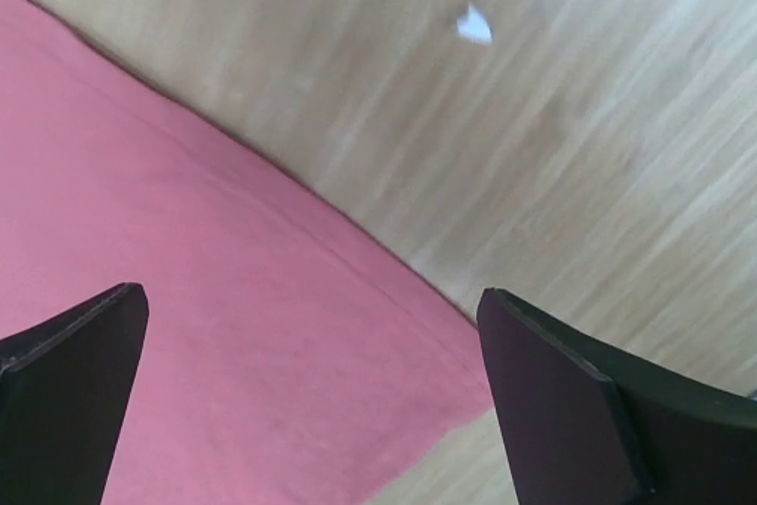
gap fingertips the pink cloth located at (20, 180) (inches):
6.7
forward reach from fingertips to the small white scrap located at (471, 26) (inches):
3.3
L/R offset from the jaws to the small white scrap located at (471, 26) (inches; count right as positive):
+2.0
